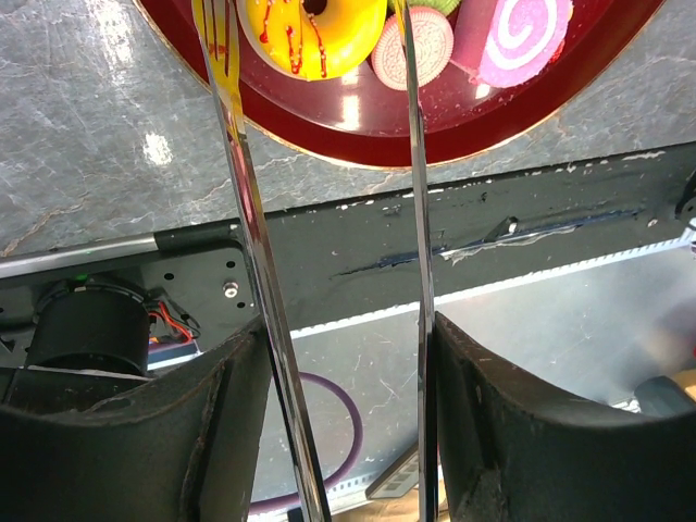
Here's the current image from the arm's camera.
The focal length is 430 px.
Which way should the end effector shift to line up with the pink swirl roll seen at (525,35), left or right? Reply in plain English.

Relative to the end effector, the pink swirl roll seen at (525,35) falls on the right.

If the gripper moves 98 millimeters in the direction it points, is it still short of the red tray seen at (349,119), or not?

Yes.

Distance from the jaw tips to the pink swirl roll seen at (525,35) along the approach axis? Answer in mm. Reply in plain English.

Looking down the gripper's axis, the fingertips are behind the pink swirl roll seen at (525,35) by 144 millimeters.

